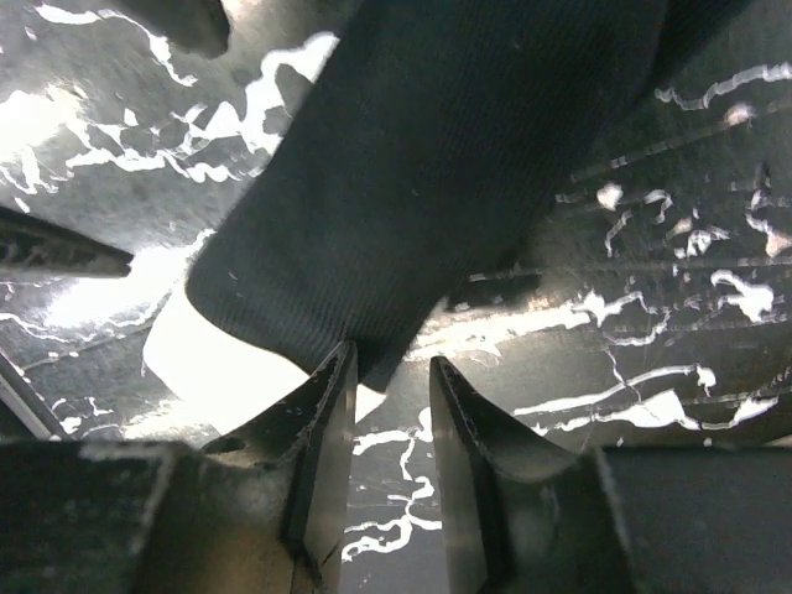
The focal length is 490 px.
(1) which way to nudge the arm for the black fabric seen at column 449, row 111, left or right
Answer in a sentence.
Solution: In the photo, the black fabric seen at column 449, row 111 is found to the right of the gripper.
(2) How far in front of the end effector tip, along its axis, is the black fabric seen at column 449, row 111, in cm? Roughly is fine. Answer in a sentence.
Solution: The axial distance from the jaws to the black fabric seen at column 449, row 111 is 4 centimeters.
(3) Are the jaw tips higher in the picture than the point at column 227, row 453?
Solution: Yes.
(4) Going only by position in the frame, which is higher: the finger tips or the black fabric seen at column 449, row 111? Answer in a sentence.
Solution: The black fabric seen at column 449, row 111 is higher in the frame.
